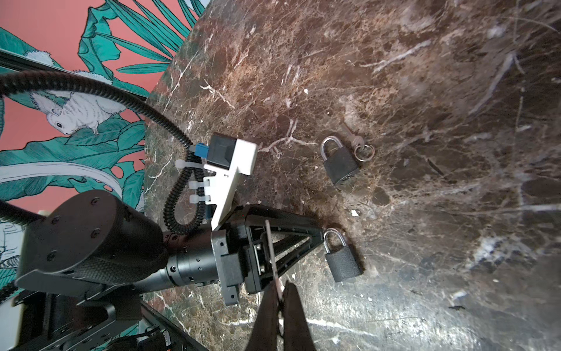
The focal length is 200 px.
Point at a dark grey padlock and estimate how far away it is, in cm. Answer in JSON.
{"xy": [342, 167], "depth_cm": 20.7}
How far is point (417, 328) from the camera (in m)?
0.167
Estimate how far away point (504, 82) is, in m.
0.141
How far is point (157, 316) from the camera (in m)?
0.580
